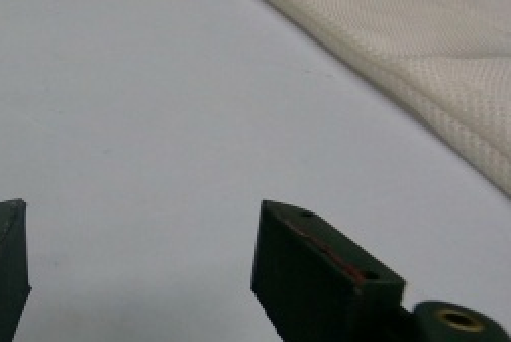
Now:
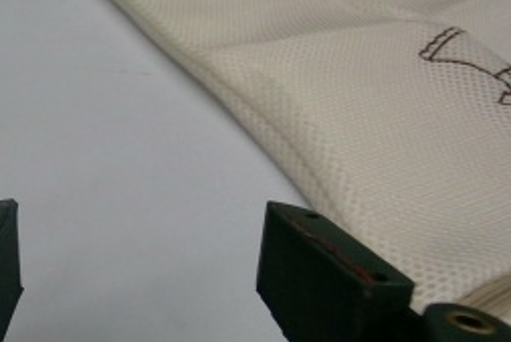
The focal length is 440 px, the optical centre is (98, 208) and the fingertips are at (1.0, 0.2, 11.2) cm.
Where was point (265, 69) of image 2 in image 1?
[470, 79]
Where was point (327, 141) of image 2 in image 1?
out of view
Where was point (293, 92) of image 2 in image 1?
[505, 101]
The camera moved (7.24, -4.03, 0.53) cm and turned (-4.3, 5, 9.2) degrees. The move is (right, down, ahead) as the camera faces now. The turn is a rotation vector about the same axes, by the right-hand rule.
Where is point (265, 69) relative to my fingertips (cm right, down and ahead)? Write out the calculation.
In image 1: (470, 79)
Lens distortion: small
Corrected for the turn = (470, 79) rotated by (4.3, -5, -9.2) degrees = (392, -1)
Shift in x = 392 - 265 = 127 px
Pixels from centre = 392 - 98 = 294 px
Depth = (focal length * move right - pixels from centre * move ahead) / shift = (440 * 7.24 - 294 * 0.53) / 127 = (3185.6 - 155.82) / 127 = 3029.78 / 127 = 23.9 cm
Right of the camera = (x - centre x) * depth / focal length = (265 - 98) * 23.9 / 440 = 9.1 cm
Down from the camera = (y - centre y) * depth / focal length = (69 - 208) * 23.9 / 440 = -7.6 cm
Offset = (right, down, depth) - fingertips = (9.1, -7.6, 23.9) - (1.0, 0.2, 11.2) = (8.1, -7.8, 12.7) cm
Between the fingers? no
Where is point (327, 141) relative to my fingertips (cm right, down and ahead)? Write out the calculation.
In image 1: out of view, so can't triangulate
Depth by eye: about 22.3 cm
Right of the camera = (x - centre x) * depth / focal length = (327 - 98) * 22.3 / 440 = 11.6 cm
Down from the camera = (y - centre y) * depth / focal length = (141 - 208) * 22.3 / 440 = -3.4 cm
Offset = (right, down, depth) - fingertips = (11.6, -3.4, 22.3) - (1.0, 0.2, 11.2) = (10.6, -3.6, 11.1) cm
Between the fingers? no
